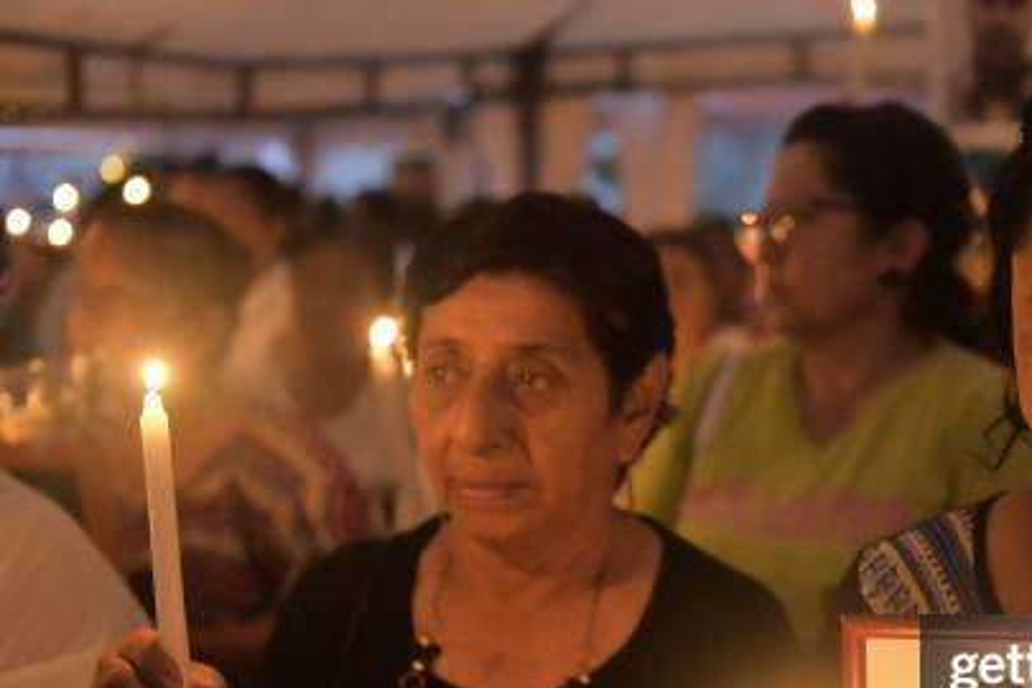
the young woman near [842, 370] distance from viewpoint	261.9 centimeters
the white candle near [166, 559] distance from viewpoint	156.3 centimeters
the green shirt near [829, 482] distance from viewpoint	252.0 centimeters
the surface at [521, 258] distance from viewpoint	196.9 centimeters
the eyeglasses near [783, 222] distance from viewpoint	259.9 centimeters
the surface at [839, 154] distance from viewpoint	259.9 centimeters
